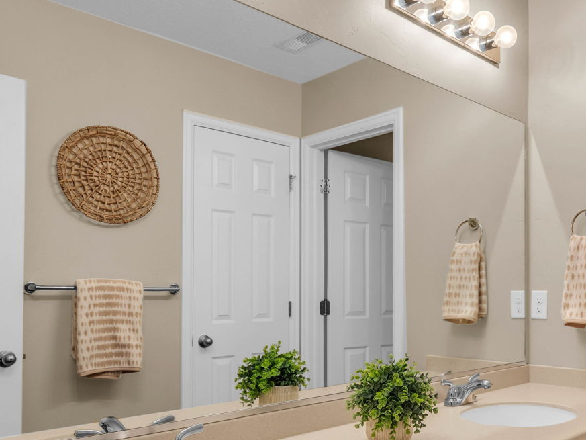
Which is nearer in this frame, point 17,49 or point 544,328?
point 17,49

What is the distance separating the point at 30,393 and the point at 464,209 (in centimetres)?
152

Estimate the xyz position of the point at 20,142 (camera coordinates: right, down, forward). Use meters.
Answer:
(-0.48, -0.13, 1.29)

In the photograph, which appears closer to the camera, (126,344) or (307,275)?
(126,344)

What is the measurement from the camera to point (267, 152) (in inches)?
64.3

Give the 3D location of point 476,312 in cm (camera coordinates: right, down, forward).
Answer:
(69, 34, 221)

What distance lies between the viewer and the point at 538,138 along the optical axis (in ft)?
7.95

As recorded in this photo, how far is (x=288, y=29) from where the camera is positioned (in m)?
1.71

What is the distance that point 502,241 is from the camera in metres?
2.34

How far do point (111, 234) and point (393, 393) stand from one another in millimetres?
702

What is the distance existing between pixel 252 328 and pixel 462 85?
48.1 inches

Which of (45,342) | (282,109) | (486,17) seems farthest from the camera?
(486,17)

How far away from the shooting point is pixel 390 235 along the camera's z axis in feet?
6.45

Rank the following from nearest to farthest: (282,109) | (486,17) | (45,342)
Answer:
(45,342) < (282,109) < (486,17)

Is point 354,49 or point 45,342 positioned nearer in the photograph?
point 45,342

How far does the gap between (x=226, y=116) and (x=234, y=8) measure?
10.4 inches

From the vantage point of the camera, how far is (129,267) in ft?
4.56

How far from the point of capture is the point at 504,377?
2.22 m

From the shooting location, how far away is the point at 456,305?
2.16 meters

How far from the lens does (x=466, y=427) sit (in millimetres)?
1608

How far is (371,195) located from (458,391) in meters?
0.70

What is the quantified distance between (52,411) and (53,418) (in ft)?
0.05

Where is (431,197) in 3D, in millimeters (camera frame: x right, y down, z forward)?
(484, -77, 2109)
